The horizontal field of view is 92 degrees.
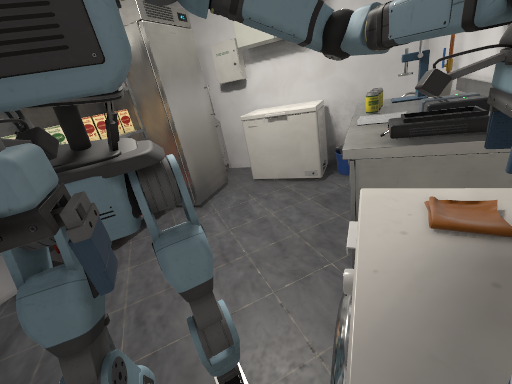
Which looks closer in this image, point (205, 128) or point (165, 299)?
point (165, 299)

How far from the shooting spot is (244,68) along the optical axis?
3220 millimetres

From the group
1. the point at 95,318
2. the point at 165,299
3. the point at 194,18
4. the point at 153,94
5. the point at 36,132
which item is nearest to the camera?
the point at 36,132

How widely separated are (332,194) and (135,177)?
7.213 feet

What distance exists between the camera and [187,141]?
260.3cm

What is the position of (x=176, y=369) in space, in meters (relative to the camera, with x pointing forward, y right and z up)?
(1.187, -0.383, -0.856)

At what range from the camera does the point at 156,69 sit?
223.3 cm

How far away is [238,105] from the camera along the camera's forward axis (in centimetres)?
349.6

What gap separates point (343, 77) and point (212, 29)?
178.2 centimetres

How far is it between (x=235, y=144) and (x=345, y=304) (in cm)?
339.6

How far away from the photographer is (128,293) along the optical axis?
5.694ft

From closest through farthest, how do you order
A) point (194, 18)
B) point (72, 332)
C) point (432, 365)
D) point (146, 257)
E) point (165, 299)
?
1. point (432, 365)
2. point (72, 332)
3. point (165, 299)
4. point (146, 257)
5. point (194, 18)

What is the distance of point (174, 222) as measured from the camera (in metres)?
2.61

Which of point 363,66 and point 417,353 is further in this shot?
point 363,66

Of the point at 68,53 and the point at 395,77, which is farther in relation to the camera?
the point at 395,77

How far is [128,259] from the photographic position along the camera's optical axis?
212.6 centimetres

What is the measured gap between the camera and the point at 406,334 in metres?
0.32

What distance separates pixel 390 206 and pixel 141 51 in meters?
2.47

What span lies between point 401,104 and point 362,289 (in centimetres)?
147.7

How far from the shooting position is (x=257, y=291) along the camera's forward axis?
153.9 cm

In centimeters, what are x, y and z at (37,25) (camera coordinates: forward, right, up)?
(38.6, -34.3, 26.1)

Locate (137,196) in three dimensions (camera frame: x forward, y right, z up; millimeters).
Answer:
(628, -302, -11)

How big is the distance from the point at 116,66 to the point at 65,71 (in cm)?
8.0
